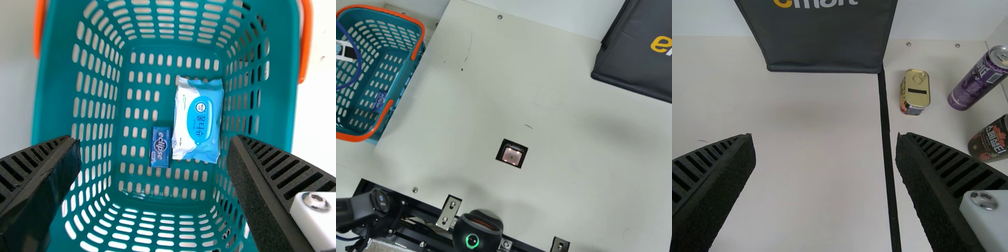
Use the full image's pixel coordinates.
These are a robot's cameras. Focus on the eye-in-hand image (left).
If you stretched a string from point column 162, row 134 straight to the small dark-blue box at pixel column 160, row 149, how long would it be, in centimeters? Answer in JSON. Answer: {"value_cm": 2.8}
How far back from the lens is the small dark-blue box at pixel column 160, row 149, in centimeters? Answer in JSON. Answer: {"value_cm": 38.1}
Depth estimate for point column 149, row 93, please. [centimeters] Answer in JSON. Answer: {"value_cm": 40.5}
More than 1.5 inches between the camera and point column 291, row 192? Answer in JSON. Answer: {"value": true}
